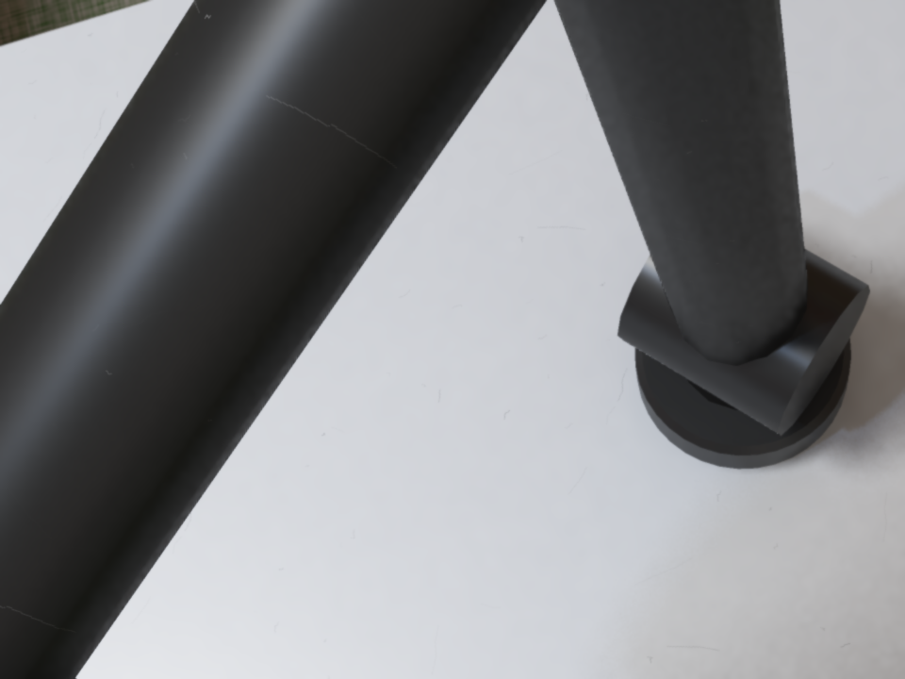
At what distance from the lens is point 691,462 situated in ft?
3.608

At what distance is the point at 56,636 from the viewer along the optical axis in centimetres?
49.6

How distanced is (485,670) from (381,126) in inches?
26.24

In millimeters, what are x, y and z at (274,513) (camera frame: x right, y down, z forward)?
(-98, 96, 1120)

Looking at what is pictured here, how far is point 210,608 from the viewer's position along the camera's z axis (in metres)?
1.107

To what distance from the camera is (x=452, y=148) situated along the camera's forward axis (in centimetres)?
117.6

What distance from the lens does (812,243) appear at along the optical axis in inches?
44.51

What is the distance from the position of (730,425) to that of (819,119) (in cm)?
20.0

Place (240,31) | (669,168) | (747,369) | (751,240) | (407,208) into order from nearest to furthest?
(240,31) < (669,168) < (751,240) < (747,369) < (407,208)

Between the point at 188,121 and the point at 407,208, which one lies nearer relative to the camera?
the point at 188,121

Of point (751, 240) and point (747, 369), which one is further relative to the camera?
point (747, 369)

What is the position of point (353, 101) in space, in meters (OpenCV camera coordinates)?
(-0.022, -0.052, 0.445)

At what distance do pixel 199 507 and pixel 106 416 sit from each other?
0.664 meters

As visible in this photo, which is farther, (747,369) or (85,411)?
(747,369)

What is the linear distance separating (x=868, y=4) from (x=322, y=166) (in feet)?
2.576

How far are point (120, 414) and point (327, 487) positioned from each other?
2.150 feet

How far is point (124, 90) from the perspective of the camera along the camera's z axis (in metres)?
1.216

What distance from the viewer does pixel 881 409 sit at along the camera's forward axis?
1096 millimetres

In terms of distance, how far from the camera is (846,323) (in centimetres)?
100.8

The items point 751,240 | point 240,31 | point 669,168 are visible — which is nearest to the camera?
point 240,31

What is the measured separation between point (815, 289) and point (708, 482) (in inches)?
6.11

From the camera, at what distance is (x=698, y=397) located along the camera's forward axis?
1.074 metres

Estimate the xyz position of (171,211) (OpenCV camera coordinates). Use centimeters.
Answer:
(-6.3, -2.9, 45.5)
